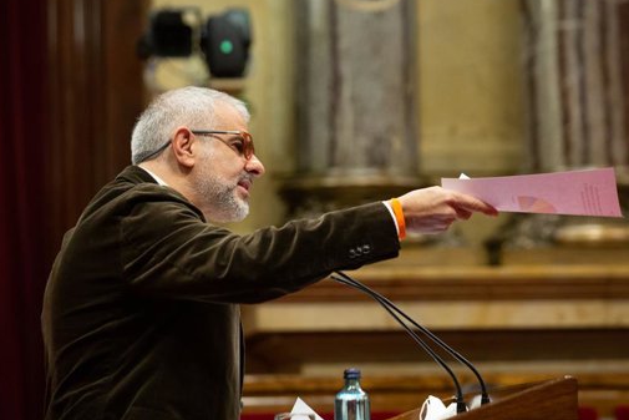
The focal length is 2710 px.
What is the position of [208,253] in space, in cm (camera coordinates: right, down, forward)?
(-19, 8, 482)

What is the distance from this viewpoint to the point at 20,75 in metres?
12.6

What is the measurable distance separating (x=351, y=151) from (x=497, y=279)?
98 centimetres

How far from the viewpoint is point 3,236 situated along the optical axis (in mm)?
12437

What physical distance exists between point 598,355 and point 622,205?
2.65ft

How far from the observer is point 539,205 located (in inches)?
183

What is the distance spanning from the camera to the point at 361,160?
1312cm

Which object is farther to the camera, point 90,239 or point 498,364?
point 498,364

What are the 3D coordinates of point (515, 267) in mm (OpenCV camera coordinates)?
(967, 276, 13092)

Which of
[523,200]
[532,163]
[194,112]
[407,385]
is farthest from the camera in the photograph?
[532,163]

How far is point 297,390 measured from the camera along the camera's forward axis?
1128 centimetres

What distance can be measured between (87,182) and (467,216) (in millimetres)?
8326

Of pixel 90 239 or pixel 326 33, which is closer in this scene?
pixel 90 239

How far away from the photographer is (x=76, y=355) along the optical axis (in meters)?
5.15

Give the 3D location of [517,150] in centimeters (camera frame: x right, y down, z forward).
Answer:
(108, -32, 1450)

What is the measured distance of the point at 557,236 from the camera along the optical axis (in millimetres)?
13226

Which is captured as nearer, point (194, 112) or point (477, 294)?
point (194, 112)

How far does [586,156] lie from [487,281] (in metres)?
0.89

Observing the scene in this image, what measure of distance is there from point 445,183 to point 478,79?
9709 millimetres

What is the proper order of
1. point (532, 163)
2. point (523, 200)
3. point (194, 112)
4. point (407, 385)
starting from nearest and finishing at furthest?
point (523, 200)
point (194, 112)
point (407, 385)
point (532, 163)

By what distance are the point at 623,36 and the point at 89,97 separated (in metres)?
2.60

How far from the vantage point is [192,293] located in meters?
4.85

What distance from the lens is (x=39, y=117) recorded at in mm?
12714
